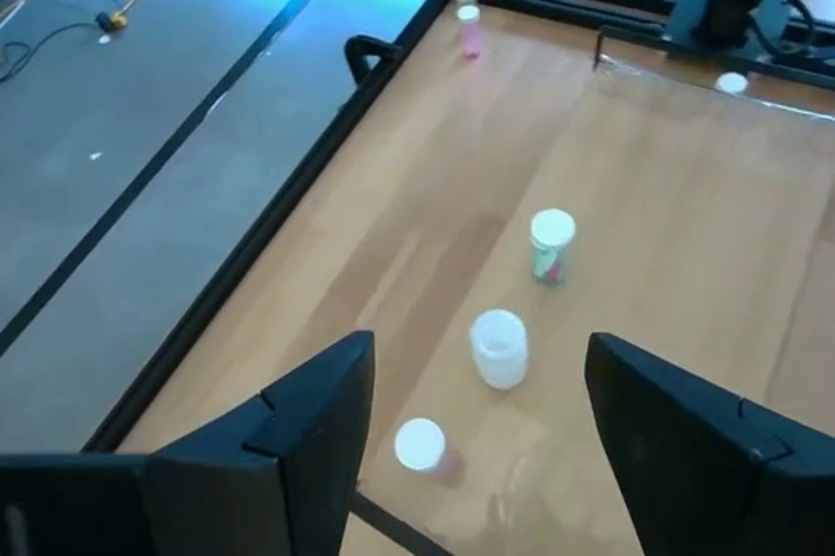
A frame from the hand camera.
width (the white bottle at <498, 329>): 3.1 centimeters
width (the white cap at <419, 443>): 2.6 centimeters
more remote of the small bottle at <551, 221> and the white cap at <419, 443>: the small bottle
